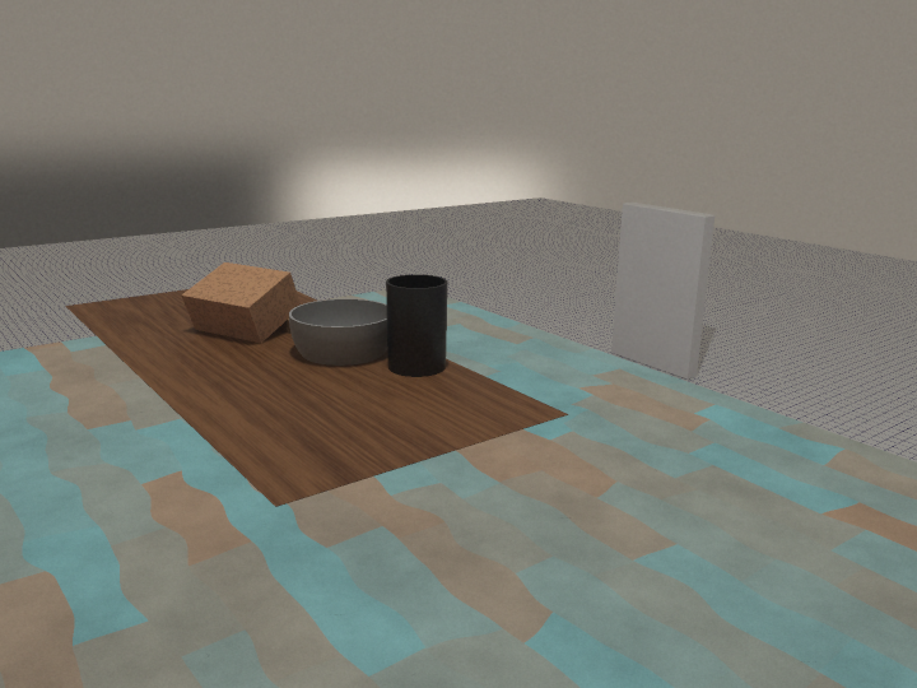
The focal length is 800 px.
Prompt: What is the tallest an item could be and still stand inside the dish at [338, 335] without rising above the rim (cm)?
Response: 4 cm.

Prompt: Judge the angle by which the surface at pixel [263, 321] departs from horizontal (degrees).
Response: 90°.

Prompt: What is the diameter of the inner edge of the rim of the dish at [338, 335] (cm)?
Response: 10 cm.

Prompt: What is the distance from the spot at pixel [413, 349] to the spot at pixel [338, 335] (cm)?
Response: 7 cm.

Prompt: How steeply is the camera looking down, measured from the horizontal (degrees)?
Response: 18°.

